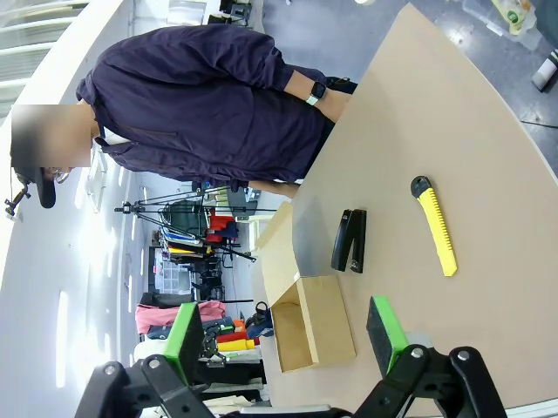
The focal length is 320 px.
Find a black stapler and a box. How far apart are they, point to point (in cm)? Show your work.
Black stapler: at (351, 232), depth: about 55.8 cm
Box: at (310, 324), depth: about 58.8 cm
Gap across the image: about 19.3 cm
Depth gap = 58.8 - 55.8 = 3.0 cm
Straight-line distance = sqrt(gap across the image^2 + depth gap^2) = sqrt(19.3^2 + 3.0^2) = 19.5 cm
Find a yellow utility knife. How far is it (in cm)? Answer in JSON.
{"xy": [421, 186], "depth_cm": 41.2}
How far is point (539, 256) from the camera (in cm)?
25.0
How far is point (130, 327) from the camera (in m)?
5.395
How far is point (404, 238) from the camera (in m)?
0.466
